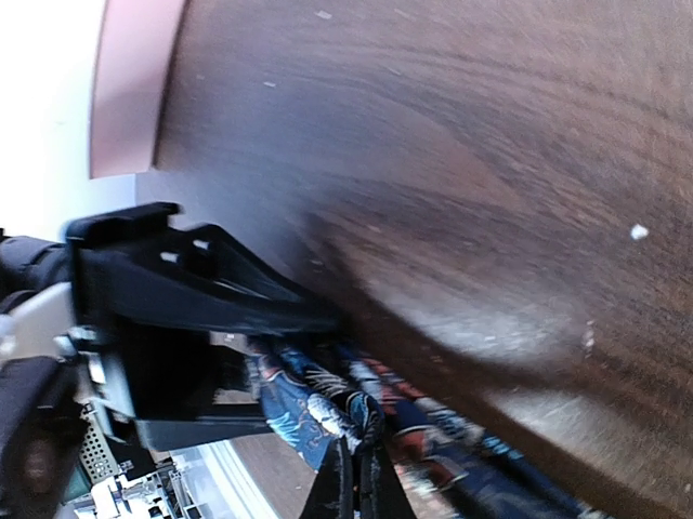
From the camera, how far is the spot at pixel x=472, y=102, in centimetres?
8.4 centimetres.
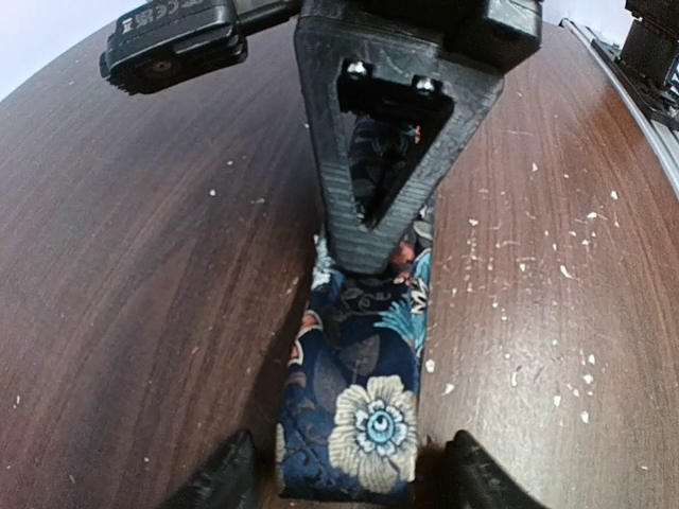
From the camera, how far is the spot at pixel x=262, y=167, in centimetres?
16.7 centimetres.
